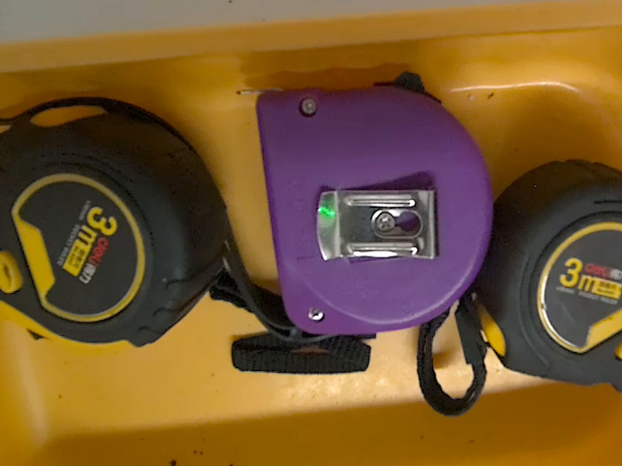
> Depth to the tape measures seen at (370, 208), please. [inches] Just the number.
6.2
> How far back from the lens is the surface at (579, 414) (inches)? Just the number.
7.8
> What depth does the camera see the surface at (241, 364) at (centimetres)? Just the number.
20.2
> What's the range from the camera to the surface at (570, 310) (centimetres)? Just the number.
15.4
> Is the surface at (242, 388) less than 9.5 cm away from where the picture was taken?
no
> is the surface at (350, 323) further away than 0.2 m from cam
no
